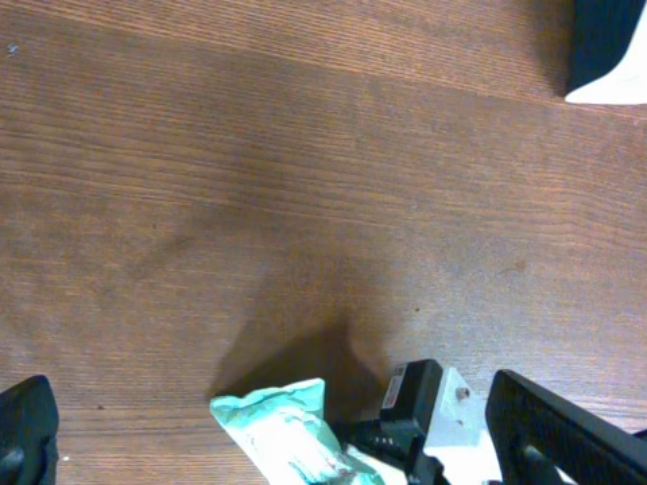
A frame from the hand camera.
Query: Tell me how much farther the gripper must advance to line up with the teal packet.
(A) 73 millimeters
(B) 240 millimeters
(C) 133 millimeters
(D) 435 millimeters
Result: (C)
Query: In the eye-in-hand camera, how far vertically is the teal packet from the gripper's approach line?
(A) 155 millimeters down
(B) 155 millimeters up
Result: (A)
